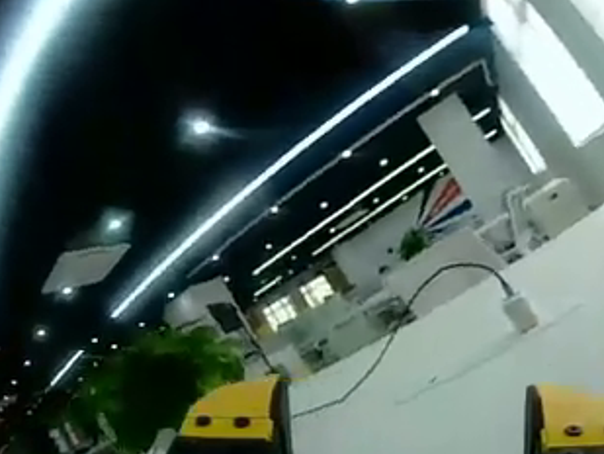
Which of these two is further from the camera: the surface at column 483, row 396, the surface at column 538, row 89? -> The surface at column 538, row 89
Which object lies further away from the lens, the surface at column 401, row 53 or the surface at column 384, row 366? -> The surface at column 401, row 53
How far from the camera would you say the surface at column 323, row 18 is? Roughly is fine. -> 3.0 meters
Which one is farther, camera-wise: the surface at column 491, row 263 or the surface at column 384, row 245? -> The surface at column 384, row 245
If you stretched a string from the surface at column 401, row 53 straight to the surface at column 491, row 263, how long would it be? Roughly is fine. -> 3.0 meters
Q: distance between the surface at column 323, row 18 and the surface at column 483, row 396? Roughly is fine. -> 3.2 meters
